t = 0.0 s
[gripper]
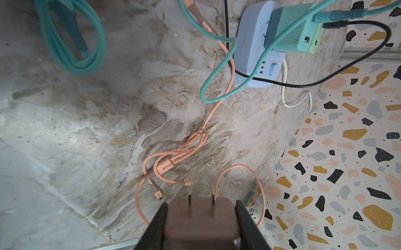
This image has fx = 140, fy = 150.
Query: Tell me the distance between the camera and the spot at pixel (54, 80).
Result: 4.1 in.
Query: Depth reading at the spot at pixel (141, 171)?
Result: 7.3 in.
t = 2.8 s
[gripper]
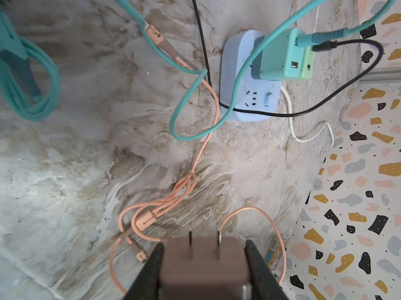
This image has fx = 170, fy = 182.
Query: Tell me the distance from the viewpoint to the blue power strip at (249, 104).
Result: 8.5 in.
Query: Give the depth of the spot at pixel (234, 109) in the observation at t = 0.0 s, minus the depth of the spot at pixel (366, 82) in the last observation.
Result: -13.3 in.
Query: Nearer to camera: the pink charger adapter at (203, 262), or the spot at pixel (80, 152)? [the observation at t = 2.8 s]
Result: The pink charger adapter at (203, 262).
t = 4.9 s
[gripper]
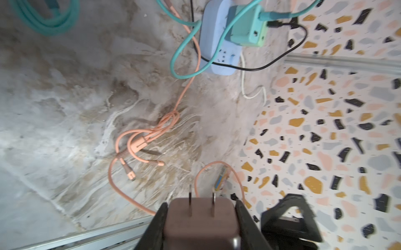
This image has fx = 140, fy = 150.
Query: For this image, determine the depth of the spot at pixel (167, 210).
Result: 3.4 in.
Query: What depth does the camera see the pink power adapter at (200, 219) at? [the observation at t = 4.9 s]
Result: 3.0 in.
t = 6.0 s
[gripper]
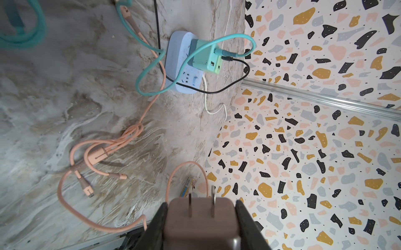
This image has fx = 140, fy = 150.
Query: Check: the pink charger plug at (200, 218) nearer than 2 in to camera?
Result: No.
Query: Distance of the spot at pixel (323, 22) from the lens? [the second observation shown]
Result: 13.4 in.
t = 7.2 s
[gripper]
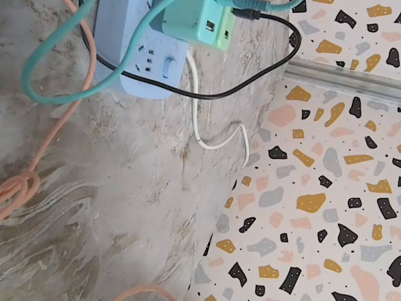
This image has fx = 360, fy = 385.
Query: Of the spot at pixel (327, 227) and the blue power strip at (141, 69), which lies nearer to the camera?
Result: The blue power strip at (141, 69).
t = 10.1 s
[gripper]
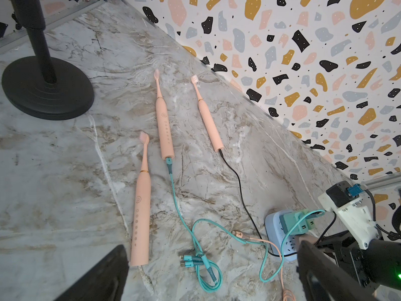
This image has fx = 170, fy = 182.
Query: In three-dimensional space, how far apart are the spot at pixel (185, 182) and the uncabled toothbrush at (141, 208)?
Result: 3.9 in.
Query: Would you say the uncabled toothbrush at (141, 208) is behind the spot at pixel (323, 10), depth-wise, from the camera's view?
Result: No.
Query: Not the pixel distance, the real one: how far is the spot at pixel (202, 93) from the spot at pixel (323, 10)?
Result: 13.5 in.
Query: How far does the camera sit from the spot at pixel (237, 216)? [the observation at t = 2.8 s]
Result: 12.5 in.
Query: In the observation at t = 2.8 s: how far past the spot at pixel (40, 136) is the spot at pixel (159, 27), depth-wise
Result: 1.3 in.
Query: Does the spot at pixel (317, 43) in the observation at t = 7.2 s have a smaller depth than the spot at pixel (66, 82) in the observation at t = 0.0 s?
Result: No.
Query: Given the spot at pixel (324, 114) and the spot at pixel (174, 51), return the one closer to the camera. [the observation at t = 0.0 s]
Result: The spot at pixel (174, 51).
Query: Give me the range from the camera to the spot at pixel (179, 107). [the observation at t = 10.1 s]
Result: 16.7 in.
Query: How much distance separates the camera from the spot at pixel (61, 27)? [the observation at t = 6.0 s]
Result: 5.1 in.
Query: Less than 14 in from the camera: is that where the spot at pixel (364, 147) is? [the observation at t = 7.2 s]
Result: No.
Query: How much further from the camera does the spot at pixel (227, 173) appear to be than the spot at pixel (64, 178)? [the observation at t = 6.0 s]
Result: 21.4 in.
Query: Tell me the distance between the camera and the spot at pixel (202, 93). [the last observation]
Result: 19.1 in.
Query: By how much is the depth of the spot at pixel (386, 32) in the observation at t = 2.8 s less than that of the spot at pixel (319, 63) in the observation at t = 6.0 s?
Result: 3.8 in.
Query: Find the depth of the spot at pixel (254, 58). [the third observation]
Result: 15.9 in.
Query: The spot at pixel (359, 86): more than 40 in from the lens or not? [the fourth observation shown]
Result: No.
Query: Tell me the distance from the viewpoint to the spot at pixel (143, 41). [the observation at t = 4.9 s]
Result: 6.4 in.
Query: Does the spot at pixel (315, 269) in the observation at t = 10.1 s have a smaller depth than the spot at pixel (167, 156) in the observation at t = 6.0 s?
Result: Yes.
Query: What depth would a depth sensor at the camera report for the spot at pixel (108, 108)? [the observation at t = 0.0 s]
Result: 5.2 in.
